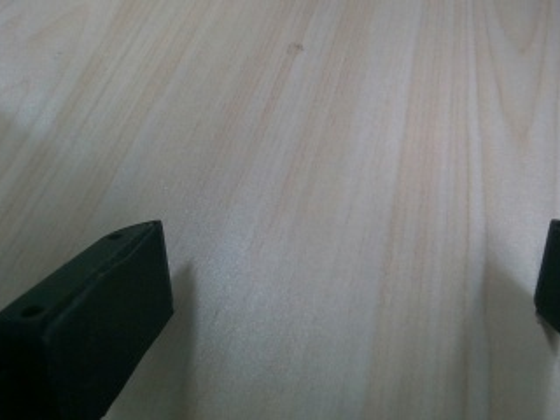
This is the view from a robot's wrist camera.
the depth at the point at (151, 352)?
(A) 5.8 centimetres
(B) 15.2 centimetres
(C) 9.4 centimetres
(C)
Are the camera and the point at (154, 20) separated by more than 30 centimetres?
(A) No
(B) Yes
(A)
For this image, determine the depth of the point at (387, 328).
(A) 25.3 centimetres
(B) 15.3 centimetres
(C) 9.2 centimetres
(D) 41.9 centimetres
(C)
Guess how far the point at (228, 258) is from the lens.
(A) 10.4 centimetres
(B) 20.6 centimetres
(A)
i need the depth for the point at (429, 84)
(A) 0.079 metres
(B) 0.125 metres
(B)
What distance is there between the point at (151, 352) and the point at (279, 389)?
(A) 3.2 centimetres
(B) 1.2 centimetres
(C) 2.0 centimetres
(A)
